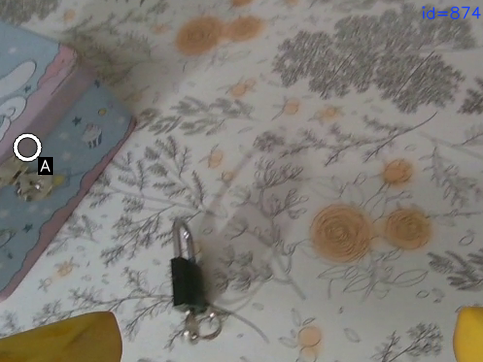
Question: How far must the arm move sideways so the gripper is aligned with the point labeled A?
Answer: 6.2 in to the left

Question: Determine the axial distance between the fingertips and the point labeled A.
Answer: About 6.0 in

